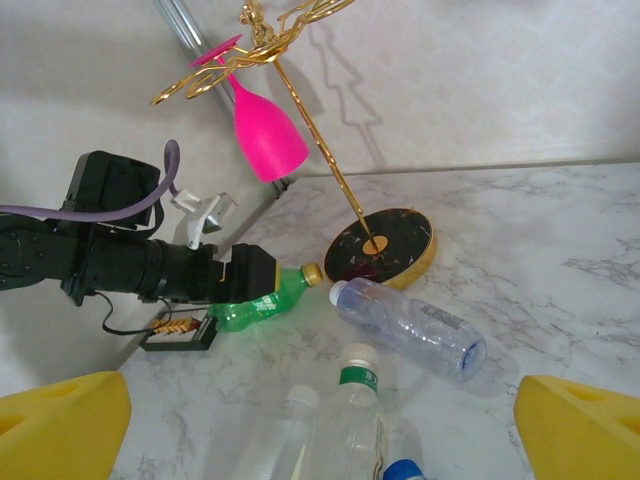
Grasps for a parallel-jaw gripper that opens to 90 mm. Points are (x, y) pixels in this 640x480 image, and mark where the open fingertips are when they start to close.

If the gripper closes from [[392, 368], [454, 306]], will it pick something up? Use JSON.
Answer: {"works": true}

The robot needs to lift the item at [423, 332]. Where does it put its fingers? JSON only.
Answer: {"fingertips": [[382, 362], [430, 296]]}

